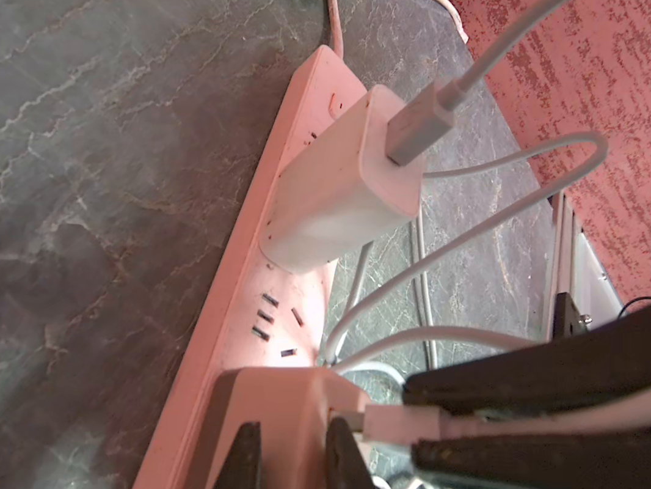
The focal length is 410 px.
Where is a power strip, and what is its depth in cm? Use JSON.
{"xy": [263, 313], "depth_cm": 15.4}
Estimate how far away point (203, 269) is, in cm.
17.3
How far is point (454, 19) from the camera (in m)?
0.516
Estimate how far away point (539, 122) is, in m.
0.587
